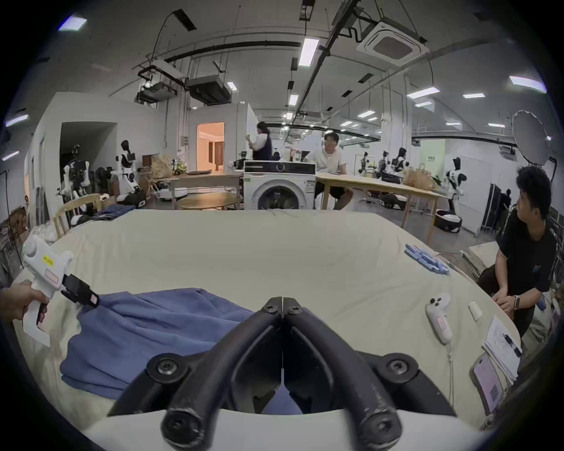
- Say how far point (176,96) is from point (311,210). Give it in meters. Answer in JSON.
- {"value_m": 6.603}
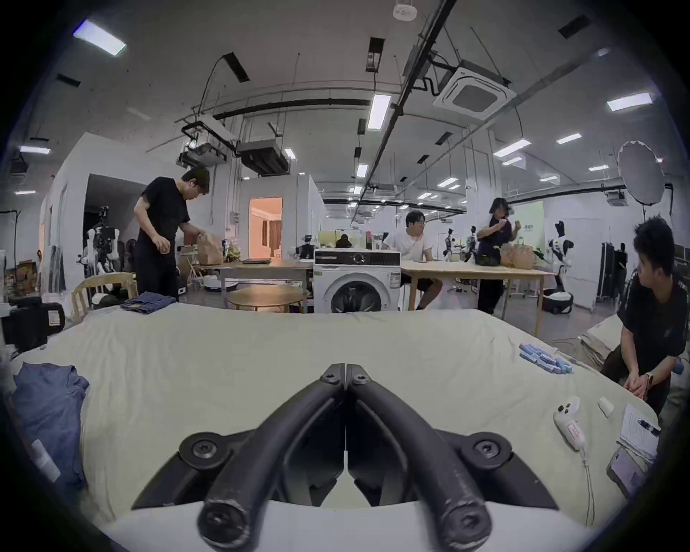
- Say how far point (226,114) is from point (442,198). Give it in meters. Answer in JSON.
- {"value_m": 8.014}
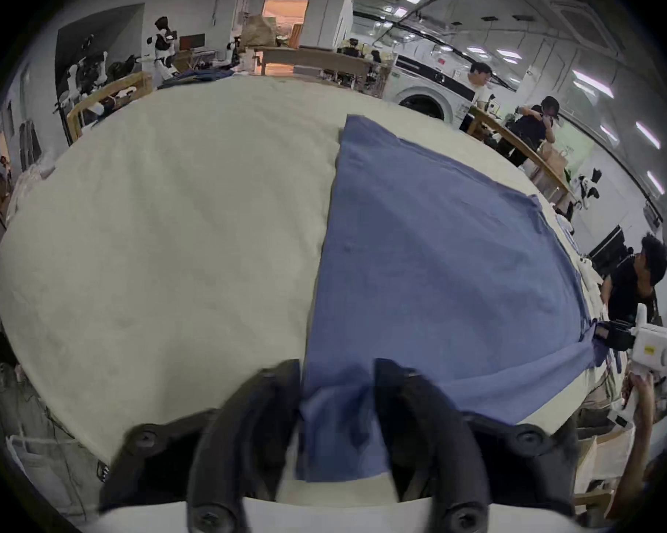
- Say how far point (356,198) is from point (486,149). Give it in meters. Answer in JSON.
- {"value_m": 1.042}
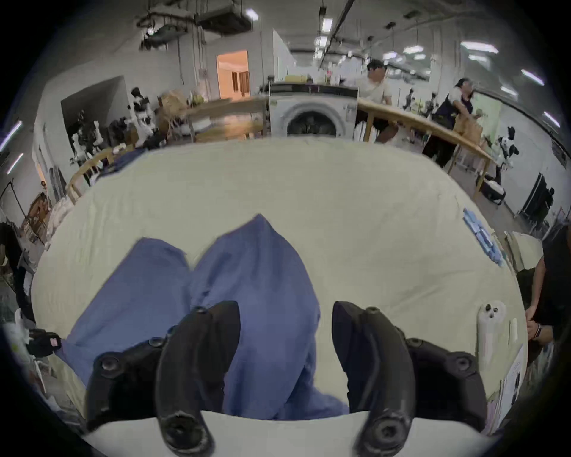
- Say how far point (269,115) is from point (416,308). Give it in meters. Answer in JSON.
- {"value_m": 1.230}
